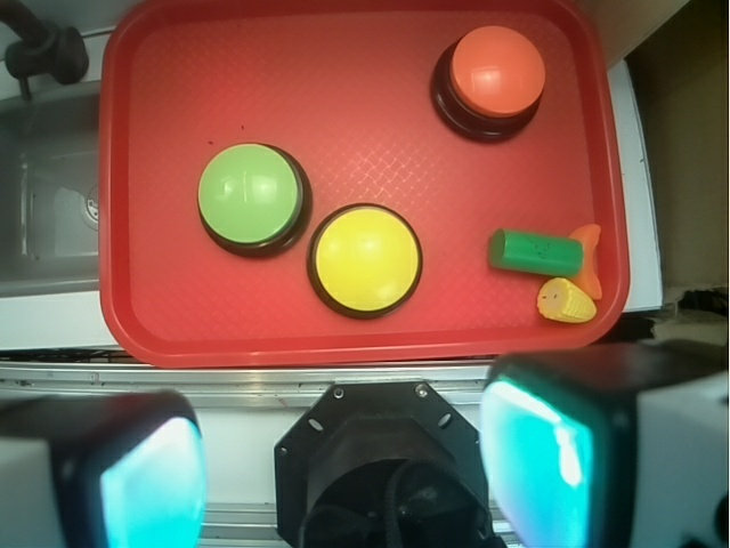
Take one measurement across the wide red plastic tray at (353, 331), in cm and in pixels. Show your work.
Actual size ≈ 41.0 cm
Edges: (100, 184), (621, 184)
Apparent size = 621 - 100 = 521 px
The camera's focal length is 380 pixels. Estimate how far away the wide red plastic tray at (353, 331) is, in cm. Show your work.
Distance from the camera = focal length * actual size / apparent size = 380 * 41.0 / 521 = 29.9 cm
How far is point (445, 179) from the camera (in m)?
0.298
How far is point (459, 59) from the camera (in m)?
0.264
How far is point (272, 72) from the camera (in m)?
0.300
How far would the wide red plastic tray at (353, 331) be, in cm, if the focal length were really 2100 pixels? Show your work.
Distance from the camera = focal length * actual size / apparent size = 2100 * 41.0 / 521 = 165.3 cm
